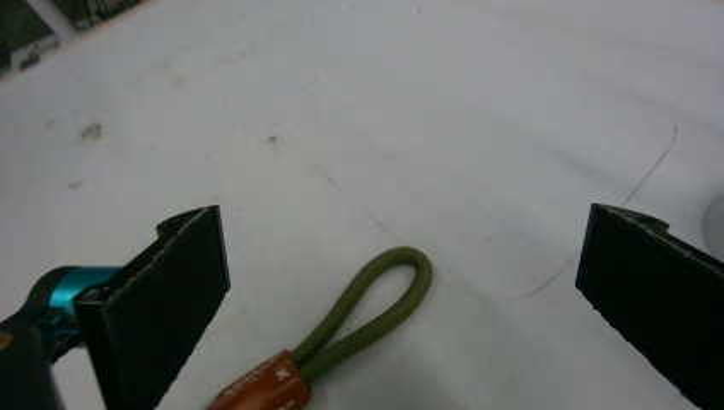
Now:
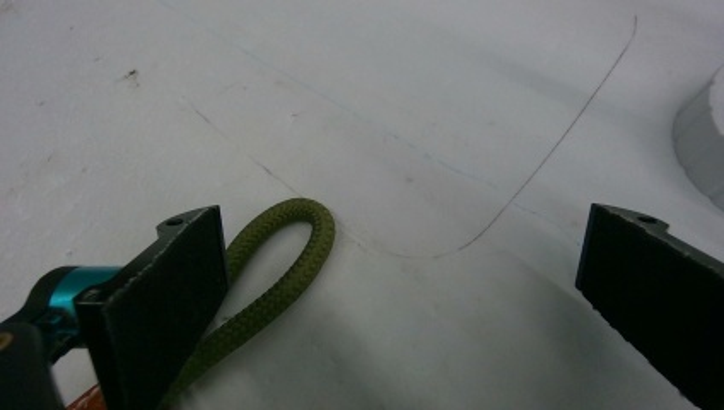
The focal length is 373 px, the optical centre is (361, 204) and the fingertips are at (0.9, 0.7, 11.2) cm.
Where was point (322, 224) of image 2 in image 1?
[424, 268]
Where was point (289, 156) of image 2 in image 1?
[396, 213]
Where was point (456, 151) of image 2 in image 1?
[525, 221]
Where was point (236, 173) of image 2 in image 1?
[355, 223]
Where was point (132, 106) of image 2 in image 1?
[273, 164]
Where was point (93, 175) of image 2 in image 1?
[246, 213]
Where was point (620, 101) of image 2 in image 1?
[660, 194]
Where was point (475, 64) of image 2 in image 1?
[541, 154]
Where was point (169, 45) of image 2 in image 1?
[301, 119]
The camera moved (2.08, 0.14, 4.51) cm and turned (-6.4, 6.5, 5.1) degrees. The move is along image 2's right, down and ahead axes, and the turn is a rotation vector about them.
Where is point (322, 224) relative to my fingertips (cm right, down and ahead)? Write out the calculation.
Same point in image 1: (424, 268)
Lens distortion: small
Without the rotation = (424, 268) rotated by (6.4, -6.5, -5.1) degrees = (384, 221)
Disparity in x = 384 - 322 = 62 px
Pixels from centre = 384 - 361 = 23 px
Depth = (focal length * move right - pixels from centre * move ahead) / disparity = (373 * 2.08 - 23 * 4.51) / 62 = (775.84 - 103.73) / 62 = 672.11 / 62 = 10.8 cm
Right of the camera = (x - centre x) * depth / focal length = (322 - 361) * 10.8 / 373 = -1.1 cm
Down from the camera = (y - centre y) * depth / focal length = (224 - 204) * 10.8 / 373 = 0.6 cm
Offset = (right, down, depth) - fingertips = (-1.1, 0.6, 10.8) - (0.9, 0.7, 11.2) = (-2.0, -0.1, -0.4) cm
Between the fingers? maybe
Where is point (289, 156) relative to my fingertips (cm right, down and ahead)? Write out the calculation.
Same point in image 1: (396, 213)
Lens distortion: small
Without the rotation = (396, 213) rotated by (6.4, -6.5, -5.1) degrees = (352, 170)
Disparity in x = 352 - 289 = 63 px
Pixels from centre = 352 - 361 = -9 px
Depth = (focal length * move right - pixels from centre * move ahead) / disparity = (373 * 2.08 - (-9) * 4.51) / 63 = (775.84 - (-40.59)) / 63 = 816.43 / 63 = 13.0 cm
Right of the camera = (x - centre x) * depth / focal length = (289 - 361) * 13.0 / 373 = -2.5 cm
Down from the camera = (y - centre y) * depth / focal length = (156 - 204) * 13.0 / 373 = -1.7 cm
Offset = (right, down, depth) - fingertips = (-2.5, -1.7, 13.0) - (0.9, 0.7, 11.2) = (-3.4, -2.4, 1.8) cm
Between the fingers? no
